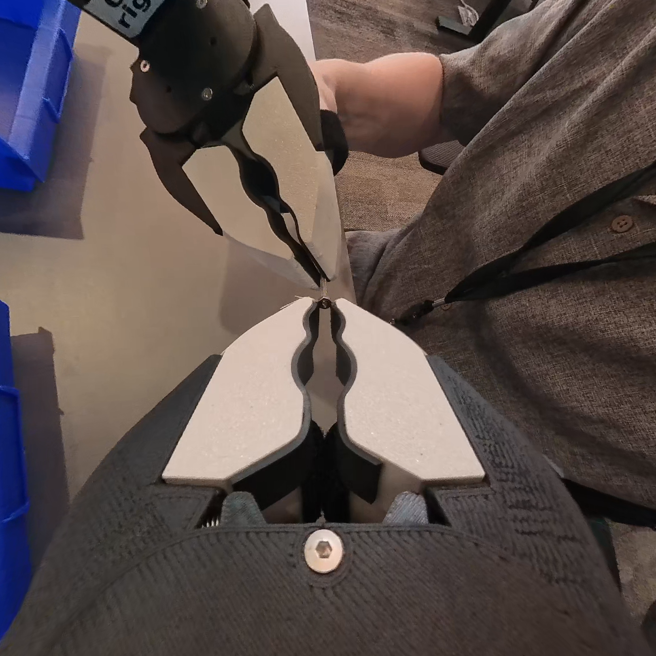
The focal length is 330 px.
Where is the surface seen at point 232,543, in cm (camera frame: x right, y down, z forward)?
(-1.5, 3.3, 5.0)

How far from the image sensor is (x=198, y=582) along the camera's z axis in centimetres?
4.6

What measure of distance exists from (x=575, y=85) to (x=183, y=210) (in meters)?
0.348

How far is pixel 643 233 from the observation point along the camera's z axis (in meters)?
0.220

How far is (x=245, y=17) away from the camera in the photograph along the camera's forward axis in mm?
145

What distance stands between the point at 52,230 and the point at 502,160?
1.312ft

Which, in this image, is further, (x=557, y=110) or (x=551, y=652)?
(x=557, y=110)

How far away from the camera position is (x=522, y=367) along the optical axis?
0.284 meters

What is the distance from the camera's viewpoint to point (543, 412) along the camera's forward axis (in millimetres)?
279

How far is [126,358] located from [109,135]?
219 mm

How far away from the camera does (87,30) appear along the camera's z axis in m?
0.332

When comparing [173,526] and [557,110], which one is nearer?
[173,526]

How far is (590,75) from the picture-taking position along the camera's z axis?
24.8cm

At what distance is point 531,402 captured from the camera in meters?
0.289

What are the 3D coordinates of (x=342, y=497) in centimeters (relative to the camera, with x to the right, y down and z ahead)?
(1.3, 14.9, 28.6)

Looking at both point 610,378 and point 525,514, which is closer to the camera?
point 525,514

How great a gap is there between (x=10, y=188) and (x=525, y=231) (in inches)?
17.03

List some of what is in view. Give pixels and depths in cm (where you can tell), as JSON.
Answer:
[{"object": "grey woven shirt", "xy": [568, 317], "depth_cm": 24.9}, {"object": "worktop", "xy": [140, 283], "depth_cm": 28.6}, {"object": "screw", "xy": [323, 294]}, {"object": "black lanyard", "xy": [548, 274], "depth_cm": 26.2}]
